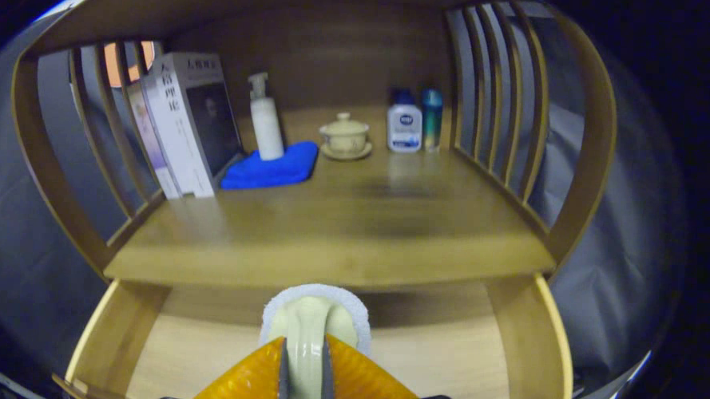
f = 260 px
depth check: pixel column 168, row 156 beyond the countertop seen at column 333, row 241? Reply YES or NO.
YES
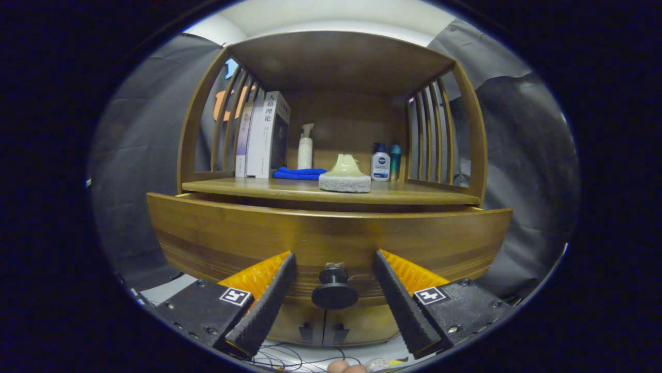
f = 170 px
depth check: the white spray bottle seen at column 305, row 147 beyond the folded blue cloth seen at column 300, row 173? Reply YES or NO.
YES
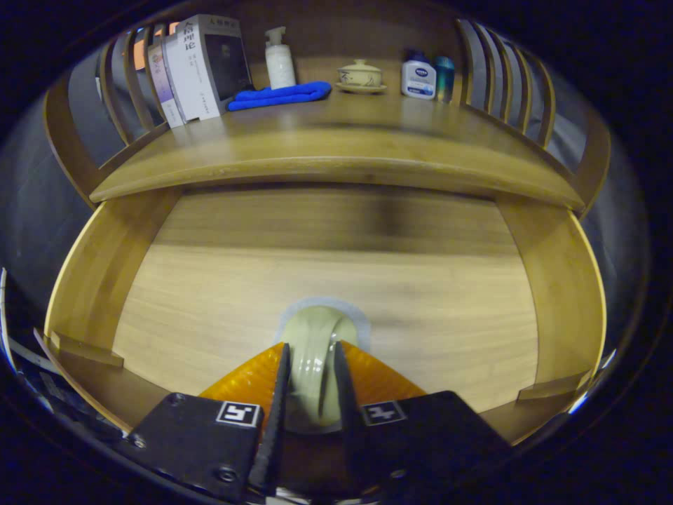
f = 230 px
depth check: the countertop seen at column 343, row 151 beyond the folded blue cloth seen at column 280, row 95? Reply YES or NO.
NO
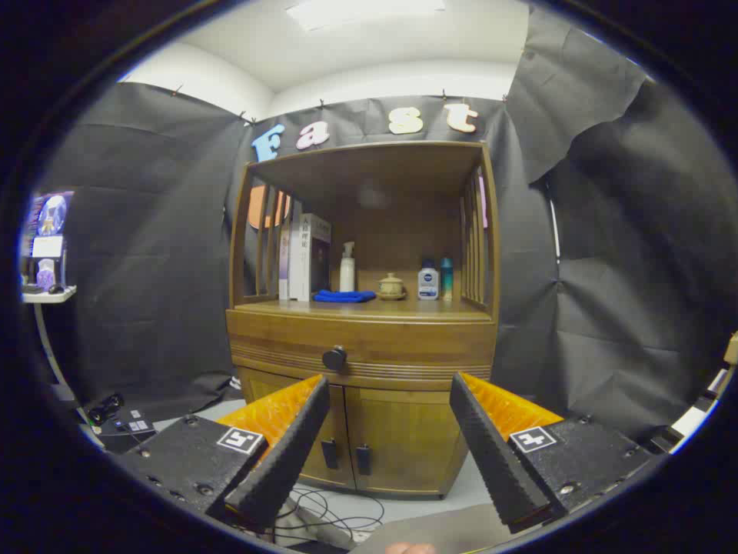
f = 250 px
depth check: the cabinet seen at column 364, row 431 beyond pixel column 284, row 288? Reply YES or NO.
NO
